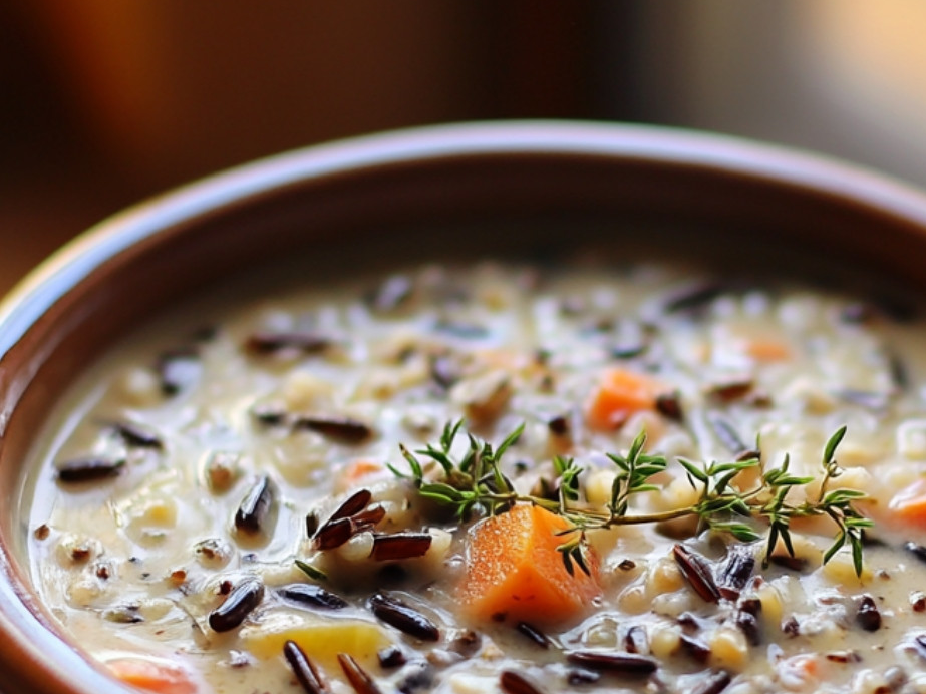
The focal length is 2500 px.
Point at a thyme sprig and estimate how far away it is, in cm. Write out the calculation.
Position in the image: (634, 476)
Opposite edges: (396, 473), (869, 521)
Apparent span = √((869 − 396)² + (521 − 473)²) = 475 px
Real span ≈ 5.4 cm
Depth = focal length × real span ÷ apparent span = 2500 × 5.4 ÷ 475 = 28.4 cm
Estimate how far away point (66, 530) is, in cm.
29.1
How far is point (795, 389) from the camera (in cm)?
32.0
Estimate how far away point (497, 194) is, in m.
0.35
